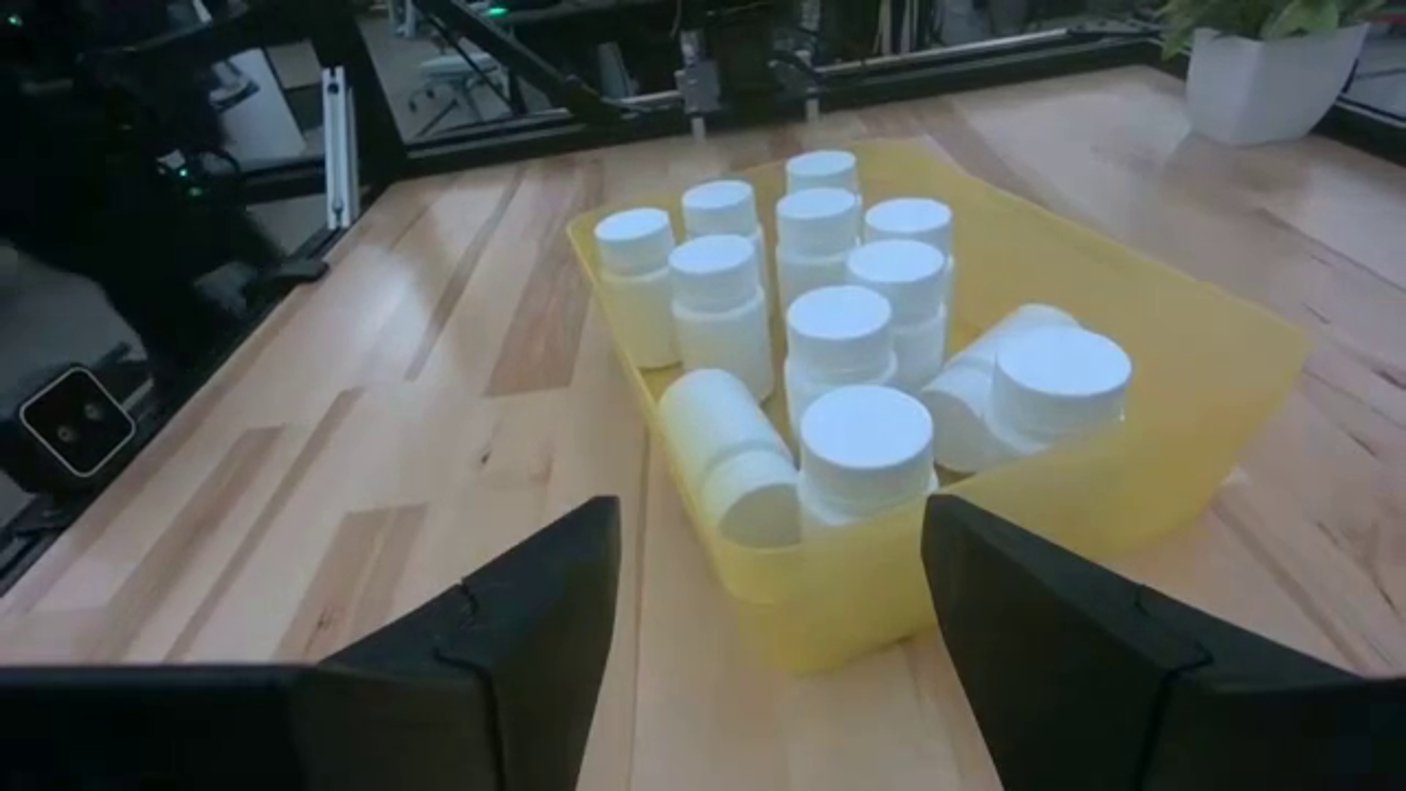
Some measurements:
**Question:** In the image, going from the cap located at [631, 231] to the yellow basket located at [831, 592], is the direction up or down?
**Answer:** Down.

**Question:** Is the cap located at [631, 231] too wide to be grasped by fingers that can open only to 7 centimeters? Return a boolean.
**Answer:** False

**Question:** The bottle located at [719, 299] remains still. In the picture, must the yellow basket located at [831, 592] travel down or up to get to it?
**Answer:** Up.

